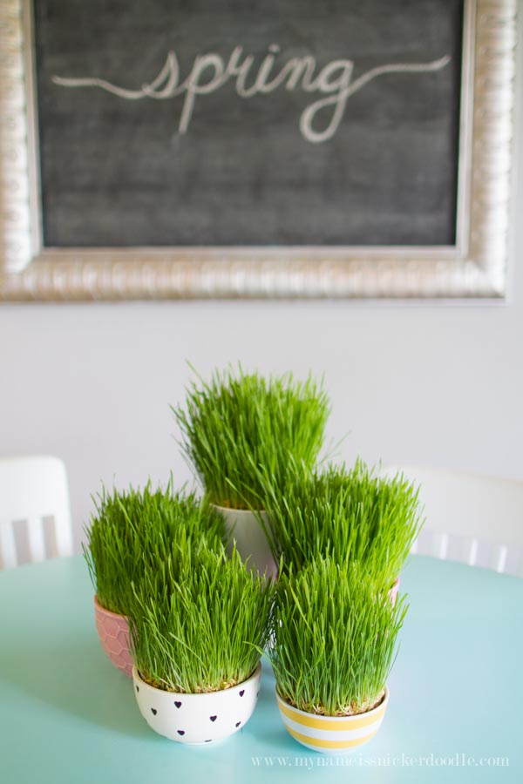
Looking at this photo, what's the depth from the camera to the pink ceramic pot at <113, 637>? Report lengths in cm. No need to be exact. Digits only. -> 108
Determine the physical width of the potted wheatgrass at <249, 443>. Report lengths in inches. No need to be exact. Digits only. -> 6
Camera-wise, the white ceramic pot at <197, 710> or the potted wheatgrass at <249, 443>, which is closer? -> white ceramic pot
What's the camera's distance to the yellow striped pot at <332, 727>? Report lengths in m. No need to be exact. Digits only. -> 0.96
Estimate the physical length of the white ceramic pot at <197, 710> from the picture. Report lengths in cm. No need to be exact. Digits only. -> 10
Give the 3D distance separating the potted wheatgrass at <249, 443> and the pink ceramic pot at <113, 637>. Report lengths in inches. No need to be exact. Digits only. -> 10
